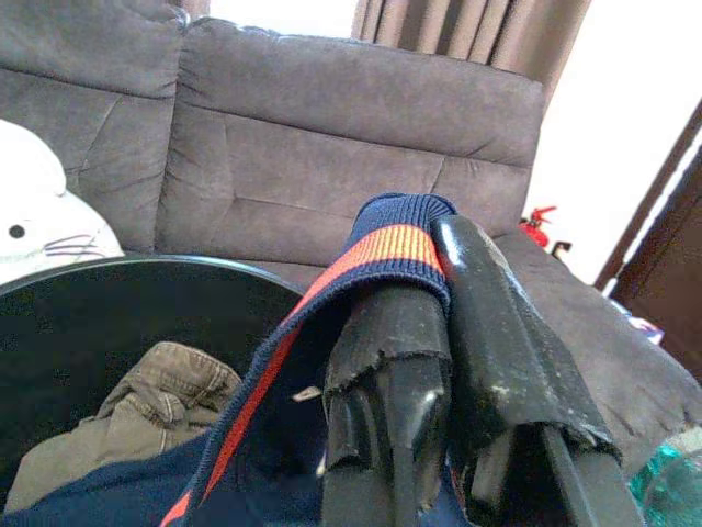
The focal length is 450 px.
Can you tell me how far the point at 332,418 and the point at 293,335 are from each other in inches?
0.75

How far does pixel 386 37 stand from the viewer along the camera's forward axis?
121.4 cm

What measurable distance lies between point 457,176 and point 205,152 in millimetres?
574

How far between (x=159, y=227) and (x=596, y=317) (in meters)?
0.89

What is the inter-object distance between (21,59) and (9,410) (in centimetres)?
78.9

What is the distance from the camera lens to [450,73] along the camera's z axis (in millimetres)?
1011

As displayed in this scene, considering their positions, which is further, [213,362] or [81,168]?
[81,168]

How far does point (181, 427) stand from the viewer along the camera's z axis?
0.38 meters

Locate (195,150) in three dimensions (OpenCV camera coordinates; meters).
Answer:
(-0.325, -0.223, 0.927)

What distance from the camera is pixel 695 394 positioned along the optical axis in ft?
2.35

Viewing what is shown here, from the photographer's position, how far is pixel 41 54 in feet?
2.73

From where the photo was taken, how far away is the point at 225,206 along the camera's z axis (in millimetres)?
938

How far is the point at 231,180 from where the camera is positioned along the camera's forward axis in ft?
3.07

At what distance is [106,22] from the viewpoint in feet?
2.83

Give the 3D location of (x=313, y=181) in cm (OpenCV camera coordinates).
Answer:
(-8.3, -16.5, 96.6)

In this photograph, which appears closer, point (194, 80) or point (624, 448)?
point (624, 448)

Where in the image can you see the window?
(287, 14)

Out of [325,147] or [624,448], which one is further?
[325,147]
